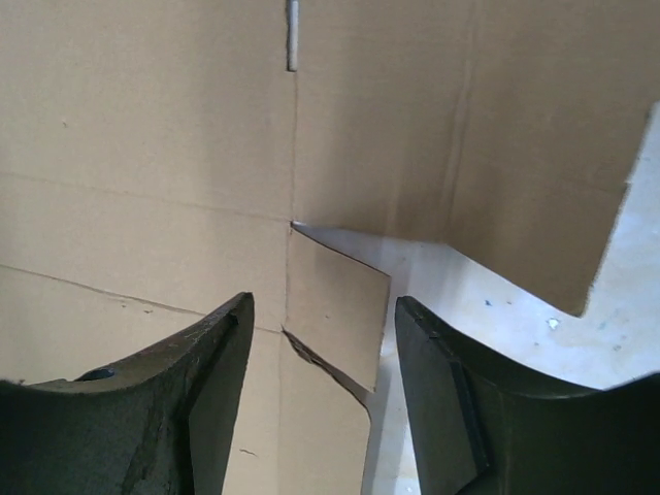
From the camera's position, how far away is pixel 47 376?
0.281 metres

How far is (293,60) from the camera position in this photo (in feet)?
0.496

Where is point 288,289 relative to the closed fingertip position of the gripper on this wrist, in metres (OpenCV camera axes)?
(-0.016, -0.002, 0.043)

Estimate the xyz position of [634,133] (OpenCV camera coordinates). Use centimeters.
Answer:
(7.1, -2.7, 9.3)

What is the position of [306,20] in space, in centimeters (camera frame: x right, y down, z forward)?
(-0.8, -8.3, 14.4)

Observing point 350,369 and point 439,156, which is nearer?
point 439,156

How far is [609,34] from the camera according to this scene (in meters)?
0.097

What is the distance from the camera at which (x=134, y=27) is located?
164 mm

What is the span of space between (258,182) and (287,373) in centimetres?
10.1

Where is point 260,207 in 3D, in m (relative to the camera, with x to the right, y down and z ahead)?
(-0.031, -0.019, 0.180)

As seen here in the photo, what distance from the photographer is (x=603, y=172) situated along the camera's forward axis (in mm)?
101

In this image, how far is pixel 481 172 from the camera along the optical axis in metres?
0.142

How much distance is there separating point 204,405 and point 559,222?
10.5 centimetres

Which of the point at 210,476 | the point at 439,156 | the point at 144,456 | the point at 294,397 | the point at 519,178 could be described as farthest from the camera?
the point at 294,397

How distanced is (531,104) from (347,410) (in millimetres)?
148

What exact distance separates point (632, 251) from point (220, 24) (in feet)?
0.573

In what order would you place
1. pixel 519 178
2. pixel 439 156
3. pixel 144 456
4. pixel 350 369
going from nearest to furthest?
pixel 144 456, pixel 519 178, pixel 439 156, pixel 350 369

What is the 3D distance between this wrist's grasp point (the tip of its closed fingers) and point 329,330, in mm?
33

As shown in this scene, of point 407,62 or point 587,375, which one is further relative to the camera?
point 587,375

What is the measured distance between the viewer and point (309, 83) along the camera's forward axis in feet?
0.501

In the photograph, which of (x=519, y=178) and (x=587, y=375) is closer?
(x=519, y=178)

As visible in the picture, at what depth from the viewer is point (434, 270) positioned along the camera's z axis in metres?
0.168

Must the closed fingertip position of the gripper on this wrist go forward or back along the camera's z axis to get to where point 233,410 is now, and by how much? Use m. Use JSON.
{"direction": "back", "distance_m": 0.029}

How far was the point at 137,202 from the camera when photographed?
0.198m

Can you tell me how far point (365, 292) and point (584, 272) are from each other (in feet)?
0.252

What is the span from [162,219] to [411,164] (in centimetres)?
12.3

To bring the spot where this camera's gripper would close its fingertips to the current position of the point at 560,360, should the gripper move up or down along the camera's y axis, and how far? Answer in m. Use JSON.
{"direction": "down", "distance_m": 0.026}
